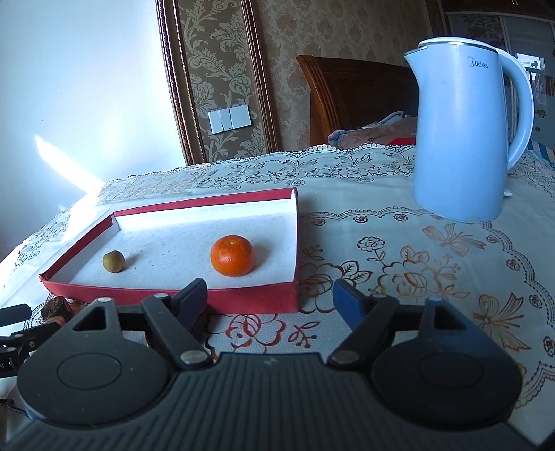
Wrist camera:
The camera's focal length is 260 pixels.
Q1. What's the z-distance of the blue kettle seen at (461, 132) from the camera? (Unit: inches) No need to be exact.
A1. 9 inches

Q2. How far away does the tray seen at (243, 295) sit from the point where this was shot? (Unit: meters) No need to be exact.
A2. 0.19 meters

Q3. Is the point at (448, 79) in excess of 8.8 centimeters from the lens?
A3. Yes

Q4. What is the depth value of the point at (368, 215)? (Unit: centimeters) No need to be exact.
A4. 31 centimeters

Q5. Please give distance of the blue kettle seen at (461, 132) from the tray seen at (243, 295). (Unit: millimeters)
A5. 299 millimeters

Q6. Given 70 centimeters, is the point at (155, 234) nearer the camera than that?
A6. Yes

